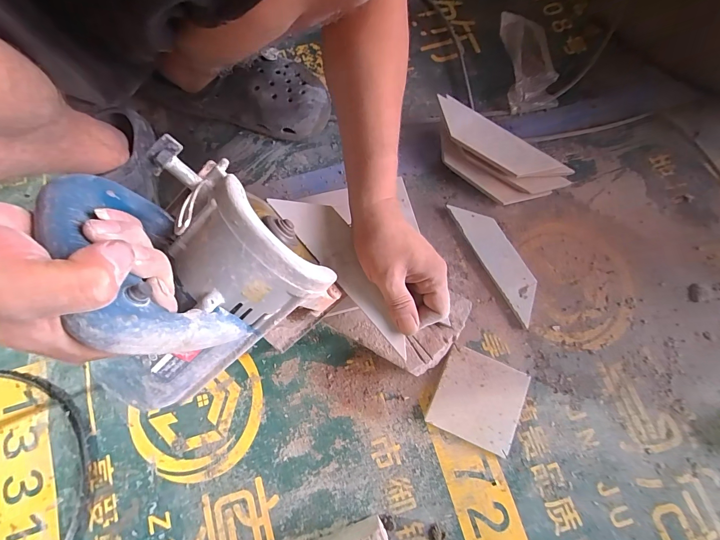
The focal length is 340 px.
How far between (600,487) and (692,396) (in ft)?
0.52

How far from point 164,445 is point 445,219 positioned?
0.45 metres

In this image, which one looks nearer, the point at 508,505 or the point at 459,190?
the point at 508,505

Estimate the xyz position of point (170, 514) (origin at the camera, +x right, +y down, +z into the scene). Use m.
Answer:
(-0.212, 0.274, 0.380)

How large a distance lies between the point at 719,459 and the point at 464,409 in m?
0.30

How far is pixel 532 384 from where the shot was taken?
16.27 inches

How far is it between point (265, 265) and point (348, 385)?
232 mm

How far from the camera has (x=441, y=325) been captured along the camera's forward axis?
38.3cm

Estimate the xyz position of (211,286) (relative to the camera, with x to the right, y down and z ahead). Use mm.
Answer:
(-106, 12, 242)

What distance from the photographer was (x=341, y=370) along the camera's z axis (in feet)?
1.37

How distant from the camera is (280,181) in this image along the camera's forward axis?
18.83 inches

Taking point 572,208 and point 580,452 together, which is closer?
point 580,452

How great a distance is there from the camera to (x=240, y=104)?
44.8 cm

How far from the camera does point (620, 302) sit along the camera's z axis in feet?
1.43

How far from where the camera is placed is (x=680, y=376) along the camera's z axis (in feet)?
1.37

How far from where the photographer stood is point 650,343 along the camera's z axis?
1.399 feet

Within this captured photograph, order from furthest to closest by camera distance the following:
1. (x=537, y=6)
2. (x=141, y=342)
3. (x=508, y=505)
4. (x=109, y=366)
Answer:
(x=537, y=6), (x=508, y=505), (x=109, y=366), (x=141, y=342)

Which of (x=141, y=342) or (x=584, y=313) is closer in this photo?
(x=141, y=342)

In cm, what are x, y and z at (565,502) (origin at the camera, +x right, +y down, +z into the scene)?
(23.2, 26.3, 38.3)

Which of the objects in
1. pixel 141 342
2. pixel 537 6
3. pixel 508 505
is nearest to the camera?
pixel 141 342

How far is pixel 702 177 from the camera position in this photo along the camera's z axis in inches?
18.61

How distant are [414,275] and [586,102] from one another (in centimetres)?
40.8

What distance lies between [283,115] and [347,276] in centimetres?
26.7
